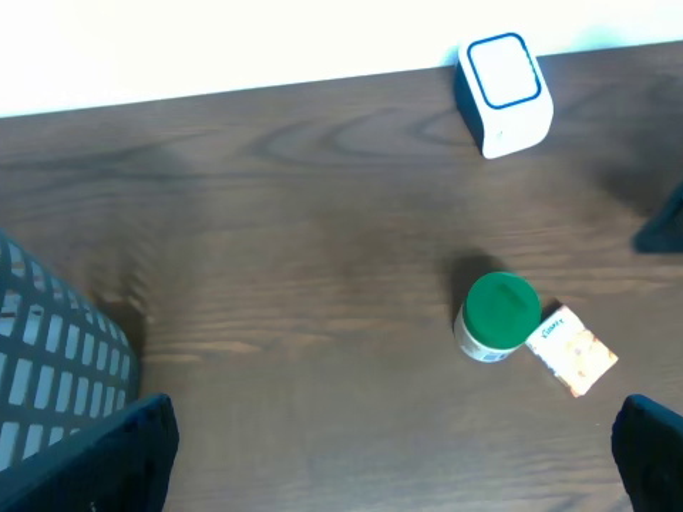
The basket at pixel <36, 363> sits 28.8 centimeters from the camera.
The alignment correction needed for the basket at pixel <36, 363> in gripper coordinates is 22.3 centimeters left and 11.5 centimeters down.
